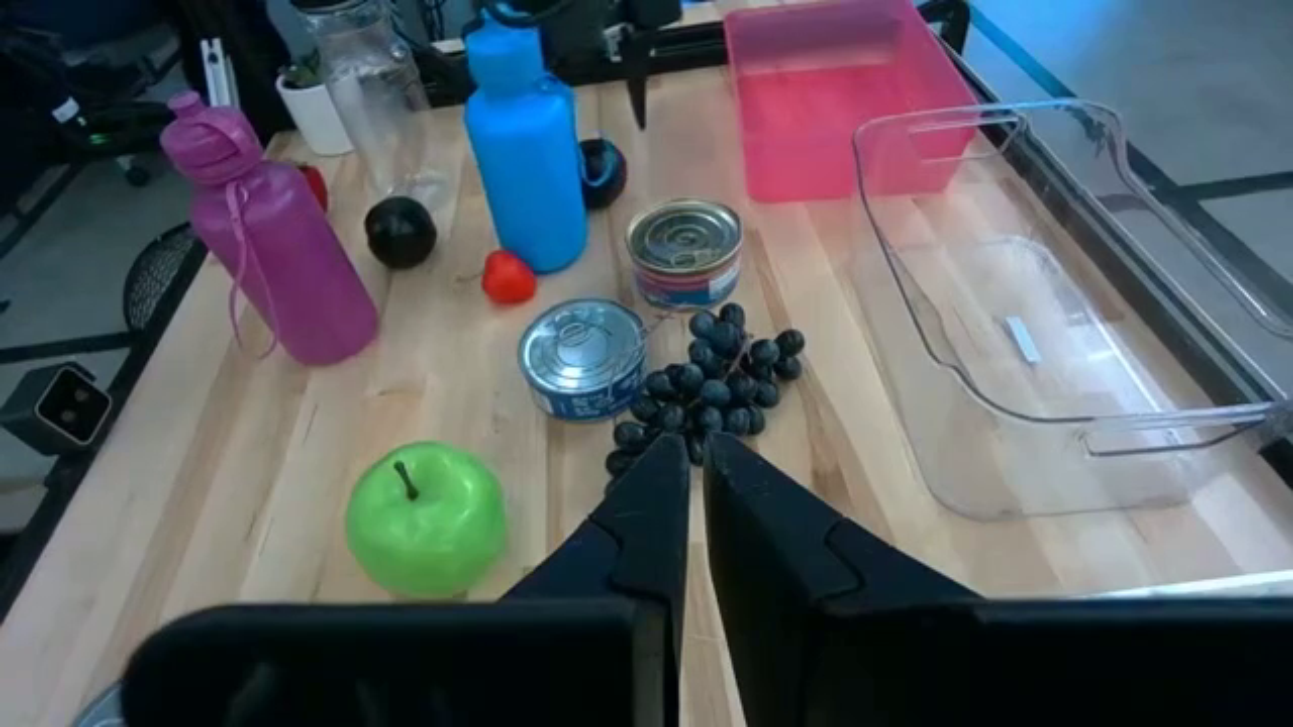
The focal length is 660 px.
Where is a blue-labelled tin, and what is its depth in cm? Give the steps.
Pixel: (580, 352)
Edges: (520, 359), (643, 359)
Span in pixels = 643 - 520 = 123 px
Real span ≈ 8.0 cm
Distance from the camera = focal length * real span / span in pixels = 660 * 8.0 / 123 = 42.9 cm
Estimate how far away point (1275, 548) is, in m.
0.33
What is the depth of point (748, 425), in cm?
39.2
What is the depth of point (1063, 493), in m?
0.36
